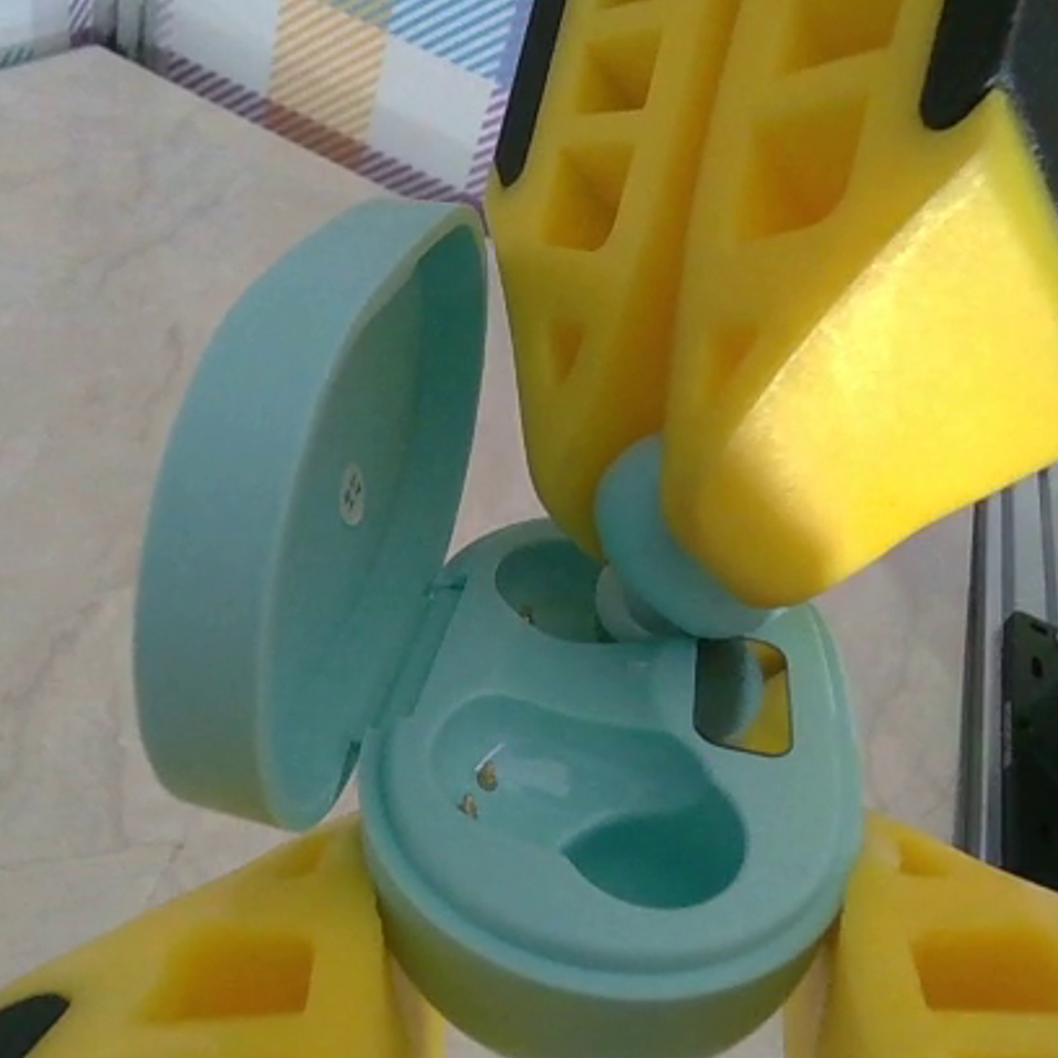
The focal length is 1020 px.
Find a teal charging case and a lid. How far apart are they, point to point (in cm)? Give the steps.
Teal charging case: pixel (610, 828), depth ≈ 8.2 cm
Lid: pixel (237, 615), depth ≈ 6.6 cm
Gap in the image plane ≈ 3.1 cm
Depth gap = 8.2 - 6.6 = 1.6 cm
Distance = √(gap in the image plane² + depth gap²) = √(3.1² + 1.6²) = 3.5 cm
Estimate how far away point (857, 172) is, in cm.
7.1
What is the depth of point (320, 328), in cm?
7.3
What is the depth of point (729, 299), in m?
0.08
